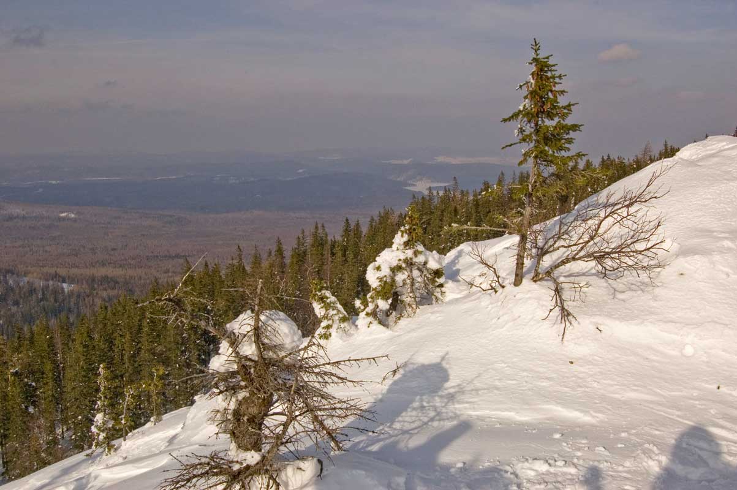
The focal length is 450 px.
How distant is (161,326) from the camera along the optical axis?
45.8m

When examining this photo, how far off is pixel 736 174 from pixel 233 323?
2424 cm

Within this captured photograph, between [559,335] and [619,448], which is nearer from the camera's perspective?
[619,448]

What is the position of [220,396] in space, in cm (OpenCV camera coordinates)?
(-262, 268, 802)

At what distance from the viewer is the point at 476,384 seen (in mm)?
13359

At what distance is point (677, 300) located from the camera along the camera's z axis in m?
14.5

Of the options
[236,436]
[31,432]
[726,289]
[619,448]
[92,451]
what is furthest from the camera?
[31,432]

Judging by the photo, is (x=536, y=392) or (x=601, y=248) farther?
(x=601, y=248)

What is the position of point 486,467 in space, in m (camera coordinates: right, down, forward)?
(2.16, 4.06, 8.28)

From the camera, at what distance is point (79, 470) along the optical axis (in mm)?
20625

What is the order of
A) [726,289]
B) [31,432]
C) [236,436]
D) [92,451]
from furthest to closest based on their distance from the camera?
[31,432], [92,451], [726,289], [236,436]

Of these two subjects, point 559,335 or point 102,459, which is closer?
point 559,335

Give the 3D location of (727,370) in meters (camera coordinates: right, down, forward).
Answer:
(9.50, 3.31, 11.99)

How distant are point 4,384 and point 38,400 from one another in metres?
4.43

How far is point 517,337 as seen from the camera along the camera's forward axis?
15289 mm

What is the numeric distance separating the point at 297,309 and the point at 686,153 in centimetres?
3927

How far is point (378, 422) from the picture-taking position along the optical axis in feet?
38.2

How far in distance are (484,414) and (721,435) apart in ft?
15.7

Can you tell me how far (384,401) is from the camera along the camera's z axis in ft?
45.1

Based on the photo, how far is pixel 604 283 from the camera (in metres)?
16.6

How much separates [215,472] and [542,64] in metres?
14.6

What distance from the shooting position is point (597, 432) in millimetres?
9508

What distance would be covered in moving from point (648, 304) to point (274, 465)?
13.1 metres
